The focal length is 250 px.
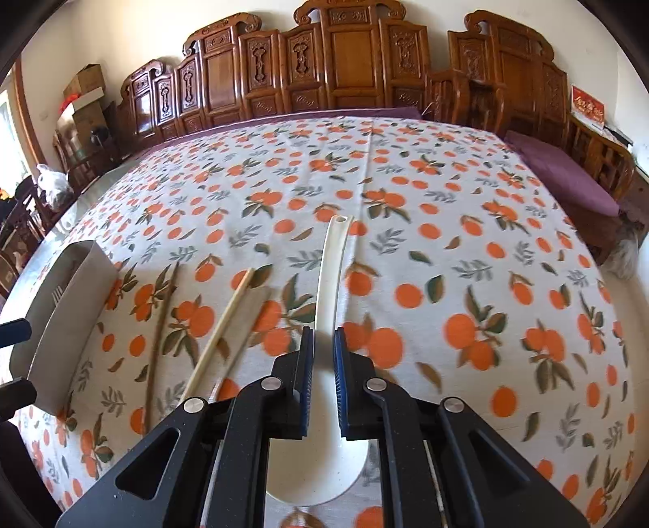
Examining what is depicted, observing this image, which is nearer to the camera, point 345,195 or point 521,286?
point 521,286

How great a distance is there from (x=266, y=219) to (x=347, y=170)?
129mm

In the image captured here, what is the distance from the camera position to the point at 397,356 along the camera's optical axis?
0.472 ft

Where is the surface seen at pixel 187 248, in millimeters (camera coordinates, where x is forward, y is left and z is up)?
(239, 146, 28)

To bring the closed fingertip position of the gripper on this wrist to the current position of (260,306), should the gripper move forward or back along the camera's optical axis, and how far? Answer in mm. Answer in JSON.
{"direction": "forward", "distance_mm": 51}

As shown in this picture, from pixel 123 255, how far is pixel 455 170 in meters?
0.465

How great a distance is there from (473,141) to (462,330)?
16.54 inches

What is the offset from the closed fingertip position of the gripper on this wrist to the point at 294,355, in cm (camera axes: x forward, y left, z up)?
(-3.1, 1.3, 0.3)

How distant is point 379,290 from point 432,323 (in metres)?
0.046

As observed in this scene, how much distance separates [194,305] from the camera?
0.615 ft

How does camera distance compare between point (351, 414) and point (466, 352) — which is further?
point (466, 352)

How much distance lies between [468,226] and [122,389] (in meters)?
0.347

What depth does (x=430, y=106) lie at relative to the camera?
77.0 centimetres

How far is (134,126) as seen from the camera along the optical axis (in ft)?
3.921

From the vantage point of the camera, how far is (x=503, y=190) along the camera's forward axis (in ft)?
0.832

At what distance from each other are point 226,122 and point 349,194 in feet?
4.143

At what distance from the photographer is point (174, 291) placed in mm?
200

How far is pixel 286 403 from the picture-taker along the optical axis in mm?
72

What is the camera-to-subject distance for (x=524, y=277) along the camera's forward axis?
166 millimetres

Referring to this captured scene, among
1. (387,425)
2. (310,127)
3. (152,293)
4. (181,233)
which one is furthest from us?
(310,127)

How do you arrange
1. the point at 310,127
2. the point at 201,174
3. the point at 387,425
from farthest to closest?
the point at 310,127 → the point at 201,174 → the point at 387,425

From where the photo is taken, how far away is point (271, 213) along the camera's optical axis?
25.6 cm

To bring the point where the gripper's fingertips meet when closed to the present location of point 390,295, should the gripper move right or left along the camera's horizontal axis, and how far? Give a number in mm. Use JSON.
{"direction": "right", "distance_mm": 47}

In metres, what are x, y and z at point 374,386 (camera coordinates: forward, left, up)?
(0.076, -0.017, -0.037)

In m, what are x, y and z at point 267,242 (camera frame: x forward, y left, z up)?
(0.226, 0.051, 0.029)

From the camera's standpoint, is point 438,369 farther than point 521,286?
No

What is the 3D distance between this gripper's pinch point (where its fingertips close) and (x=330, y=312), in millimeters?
18
